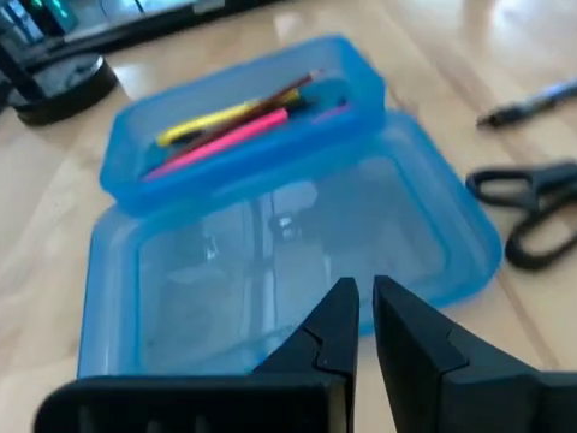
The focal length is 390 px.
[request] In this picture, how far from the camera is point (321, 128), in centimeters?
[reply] Roughly 26.3 cm.
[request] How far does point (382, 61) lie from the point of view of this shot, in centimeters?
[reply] Roughly 37.7 cm.
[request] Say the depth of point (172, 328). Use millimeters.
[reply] Roughly 229 mm.
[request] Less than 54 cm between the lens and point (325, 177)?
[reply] Yes.
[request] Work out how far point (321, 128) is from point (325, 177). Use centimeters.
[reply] Roughly 3.5 cm.
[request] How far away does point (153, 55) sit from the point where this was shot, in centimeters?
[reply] Roughly 58.4 cm.
